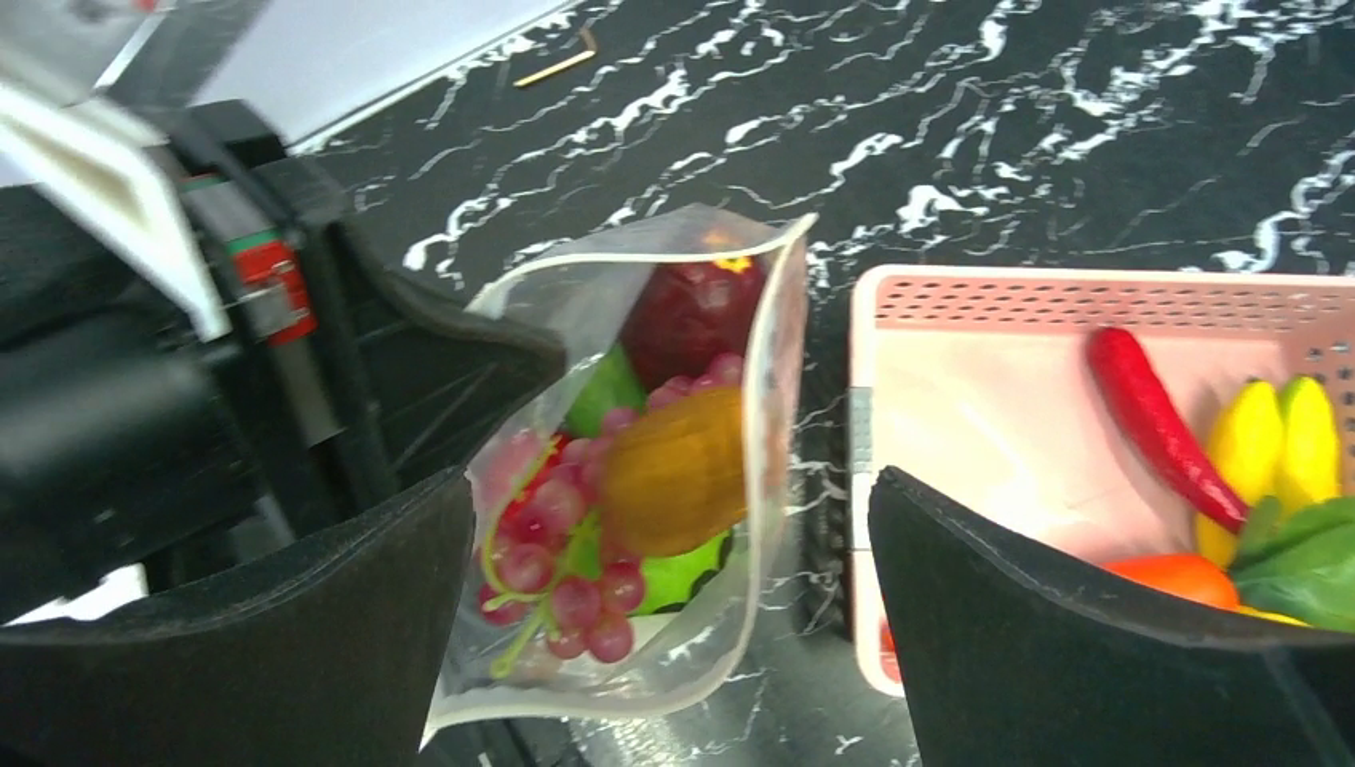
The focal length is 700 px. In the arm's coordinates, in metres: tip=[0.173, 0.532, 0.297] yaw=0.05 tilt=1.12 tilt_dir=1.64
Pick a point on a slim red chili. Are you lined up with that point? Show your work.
Slim red chili: pixel (1157, 422)
Spot straight below the gripper: (684, 513)
Offset right in the image ~ 0.258 m
Offset up in the image ~ 0.055 m
Image right, in the arm's axes = (cos(yaw), sin(yaw)) = (cos(0.05), sin(0.05)) = (0.999, 0.050)
Image up, in the arm's axes = (-sin(yaw), cos(yaw)) = (-0.050, 0.999)
Move = offset right * image right + offset up * image up = 0.258 * (0.999, 0.050) + 0.055 * (-0.050, 0.999) = (0.255, 0.068) m
Target = tip + move = (0.173, 0.532) + (0.255, 0.068) = (0.428, 0.600) m
Length of the move = sqrt(0.255**2 + 0.068**2) = 0.264 m
Lined up (within 0.02 m)? 0.264 >= 0.02, so no
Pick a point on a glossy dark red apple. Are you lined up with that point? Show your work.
Glossy dark red apple: pixel (691, 312)
Spot straight below the gripper: (684, 513)
Offset right in the image ~ 0.003 m
Offset up in the image ~ 0.090 m
Image right, in the arm's axes = (cos(yaw), sin(yaw)) = (cos(0.05), sin(0.05)) = (0.999, 0.050)
Image up, in the arm's axes = (-sin(yaw), cos(yaw)) = (-0.050, 0.999)
Move = offset right * image right + offset up * image up = 0.003 * (0.999, 0.050) + 0.090 * (-0.050, 0.999) = (-0.002, 0.090) m
Target = tip + move = (0.173, 0.532) + (-0.002, 0.090) = (0.171, 0.622) m
Length of the move = sqrt((-0.002)**2 + 0.090**2) = 0.090 m
Lined up (within 0.02 m)? 0.090 >= 0.02, so no
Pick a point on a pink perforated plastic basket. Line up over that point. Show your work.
Pink perforated plastic basket: pixel (1023, 288)
Spot straight below the gripper: (684, 513)
Offset right in the image ~ 0.177 m
Offset up in the image ~ 0.122 m
Image right, in the arm's axes = (cos(yaw), sin(yaw)) = (cos(0.05), sin(0.05)) = (0.999, 0.050)
Image up, in the arm's axes = (-sin(yaw), cos(yaw)) = (-0.050, 0.999)
Move = offset right * image right + offset up * image up = 0.177 * (0.999, 0.050) + 0.122 * (-0.050, 0.999) = (0.171, 0.131) m
Target = tip + move = (0.173, 0.532) + (0.171, 0.131) = (0.344, 0.663) m
Length of the move = sqrt(0.171**2 + 0.131**2) = 0.215 m
Lined up before the move (within 0.02 m)? 0.215 >= 0.02, so no
